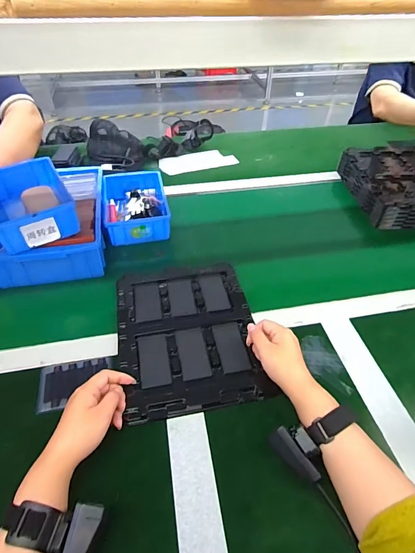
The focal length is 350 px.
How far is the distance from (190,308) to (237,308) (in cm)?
7.9

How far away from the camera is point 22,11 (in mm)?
282

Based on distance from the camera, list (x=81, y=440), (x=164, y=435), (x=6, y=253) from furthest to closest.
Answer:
(x=6, y=253)
(x=164, y=435)
(x=81, y=440)

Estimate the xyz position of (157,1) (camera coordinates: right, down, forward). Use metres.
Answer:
(-0.042, -0.230, 0.295)

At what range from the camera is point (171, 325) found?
0.574 m

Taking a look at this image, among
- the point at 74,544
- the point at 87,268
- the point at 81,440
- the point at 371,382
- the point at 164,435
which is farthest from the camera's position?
the point at 87,268

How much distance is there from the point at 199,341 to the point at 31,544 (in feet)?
1.006

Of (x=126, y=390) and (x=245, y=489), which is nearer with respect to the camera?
(x=245, y=489)

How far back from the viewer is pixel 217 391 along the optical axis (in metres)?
0.497

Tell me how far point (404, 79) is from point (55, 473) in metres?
1.402

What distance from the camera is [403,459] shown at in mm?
448

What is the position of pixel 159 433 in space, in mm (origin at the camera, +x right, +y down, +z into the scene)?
(-62, 204, 458)

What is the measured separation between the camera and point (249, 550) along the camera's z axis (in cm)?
37.3

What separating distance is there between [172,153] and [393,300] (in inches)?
27.89

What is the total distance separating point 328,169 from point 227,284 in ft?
1.966

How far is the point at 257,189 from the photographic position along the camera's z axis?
3.088 feet

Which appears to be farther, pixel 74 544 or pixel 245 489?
pixel 245 489

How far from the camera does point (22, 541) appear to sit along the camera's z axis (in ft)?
1.095

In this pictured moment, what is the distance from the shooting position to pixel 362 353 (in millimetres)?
550

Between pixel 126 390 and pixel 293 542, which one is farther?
pixel 126 390

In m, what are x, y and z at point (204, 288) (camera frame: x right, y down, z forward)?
(-0.006, 0.021, 0.640)

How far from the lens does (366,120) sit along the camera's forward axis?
1322 millimetres

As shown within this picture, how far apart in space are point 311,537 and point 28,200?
65.5 centimetres
